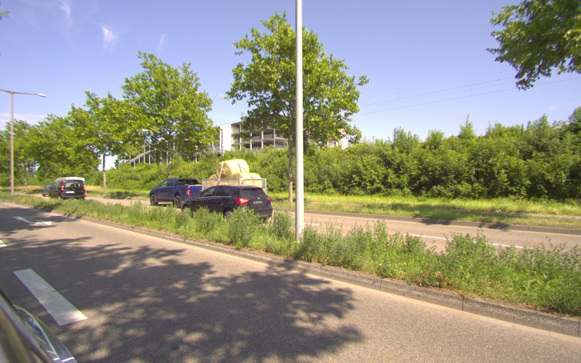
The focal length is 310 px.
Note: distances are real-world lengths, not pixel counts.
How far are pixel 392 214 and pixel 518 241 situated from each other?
505 centimetres

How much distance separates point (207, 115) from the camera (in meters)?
27.5

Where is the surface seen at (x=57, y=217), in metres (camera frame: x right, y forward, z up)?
(-10.74, 14.06, -1.60)

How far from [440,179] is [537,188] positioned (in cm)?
585

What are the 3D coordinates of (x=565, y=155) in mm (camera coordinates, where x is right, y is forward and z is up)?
(18345, 20711, 1704)

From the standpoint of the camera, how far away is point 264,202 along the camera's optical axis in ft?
31.3

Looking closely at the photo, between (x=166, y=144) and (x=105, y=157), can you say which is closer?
(x=166, y=144)

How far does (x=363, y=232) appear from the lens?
9.36m

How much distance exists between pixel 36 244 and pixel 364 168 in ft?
78.0

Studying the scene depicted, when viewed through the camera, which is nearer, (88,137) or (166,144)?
(166,144)

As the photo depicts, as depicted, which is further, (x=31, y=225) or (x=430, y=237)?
(x=31, y=225)

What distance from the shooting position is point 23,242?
7.75m

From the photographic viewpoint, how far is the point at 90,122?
114 feet

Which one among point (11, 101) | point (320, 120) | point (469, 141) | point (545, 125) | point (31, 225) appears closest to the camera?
point (31, 225)

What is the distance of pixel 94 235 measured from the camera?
882cm

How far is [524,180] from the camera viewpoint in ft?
64.5

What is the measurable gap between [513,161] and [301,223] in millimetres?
20560

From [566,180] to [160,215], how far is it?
2194 centimetres

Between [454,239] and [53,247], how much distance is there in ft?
32.5

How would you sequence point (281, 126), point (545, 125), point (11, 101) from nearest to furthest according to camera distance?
1. point (281, 126)
2. point (545, 125)
3. point (11, 101)

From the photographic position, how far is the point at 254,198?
985cm

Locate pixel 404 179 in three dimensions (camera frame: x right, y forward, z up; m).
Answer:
(9.16, 24.75, 0.11)

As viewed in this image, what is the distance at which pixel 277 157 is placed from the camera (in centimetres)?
4387
